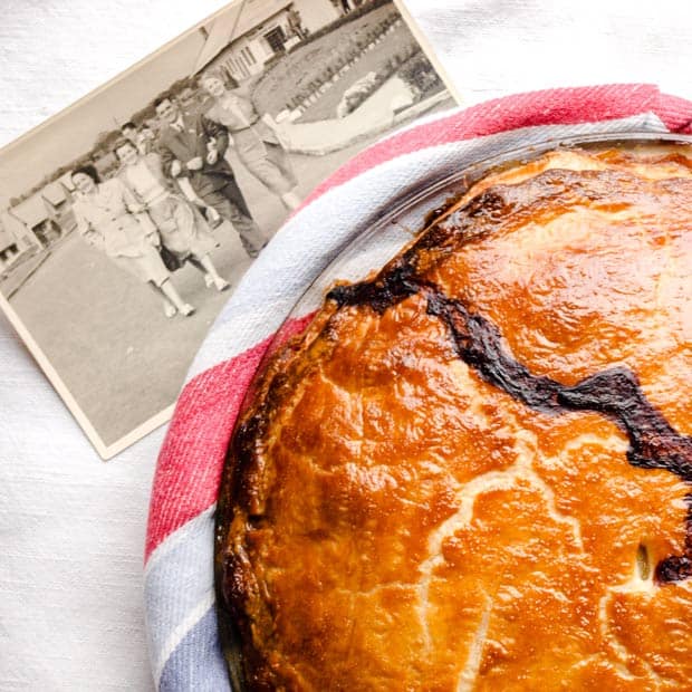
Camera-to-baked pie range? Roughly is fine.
approx. 421 mm
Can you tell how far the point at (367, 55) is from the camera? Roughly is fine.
approx. 550 mm
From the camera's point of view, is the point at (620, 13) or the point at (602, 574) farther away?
the point at (620, 13)
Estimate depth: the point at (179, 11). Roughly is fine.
approx. 556 mm
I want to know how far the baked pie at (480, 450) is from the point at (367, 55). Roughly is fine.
approx. 201 mm
